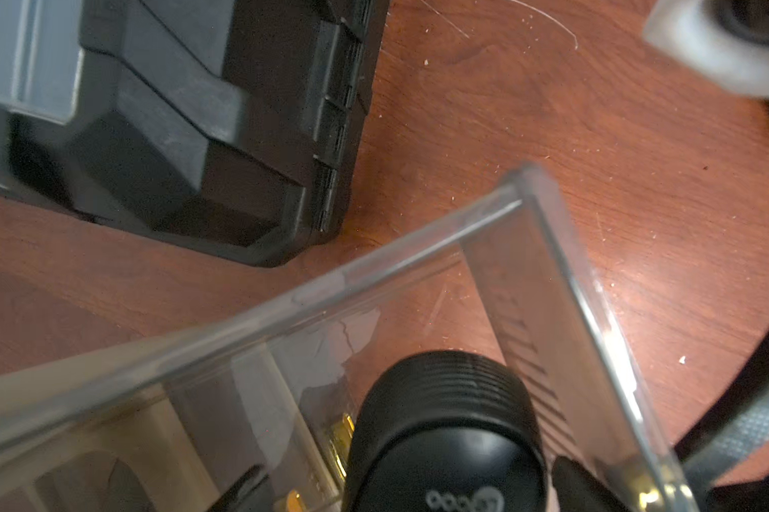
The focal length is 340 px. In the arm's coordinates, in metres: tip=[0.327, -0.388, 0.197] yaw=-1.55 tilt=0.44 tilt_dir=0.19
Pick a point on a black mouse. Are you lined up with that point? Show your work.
Black mouse: pixel (443, 504)
Spot straight below the gripper: (418, 474)
Offset right in the picture ≈ 0.007 m
Offset up in the picture ≈ -0.002 m
Picture right, in the arm's axes = (cos(yaw), sin(yaw)) = (cos(-1.55), sin(-1.55)) = (0.021, -1.000)
Picture up, in the arm's axes = (-sin(yaw), cos(yaw)) = (1.000, 0.021)
Move = offset right · picture right + offset up · picture up = 0.007 · (0.021, -1.000) + (-0.002) · (1.000, 0.021) = (-0.002, -0.007) m
Target = tip + move = (0.327, -0.388) + (-0.002, -0.007) = (0.325, -0.395) m
Distance to move = √((-0.002)² + (-0.007)²) = 0.007 m
Lined up (within 0.02 m)? 0.007 < 0.02, so yes
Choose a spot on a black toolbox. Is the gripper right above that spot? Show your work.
Black toolbox: pixel (204, 150)
Spot straight below the gripper: (418, 474)
Offset right in the picture ≈ -0.069 m
Offset up in the picture ≈ 0.089 m
Picture right, in the arm's axes = (cos(yaw), sin(yaw)) = (cos(-1.55), sin(-1.55)) = (0.021, -1.000)
Picture up, in the arm's axes = (-sin(yaw), cos(yaw)) = (1.000, 0.021)
Move = offset right · picture right + offset up · picture up = -0.069 · (0.021, -1.000) + 0.089 · (1.000, 0.021) = (0.088, 0.071) m
Target = tip + move = (0.327, -0.388) + (0.088, 0.071) = (0.415, -0.317) m
Distance to move = √(0.088² + 0.071²) = 0.113 m
Lined up (within 0.02 m)? 0.113 ≥ 0.02, so no
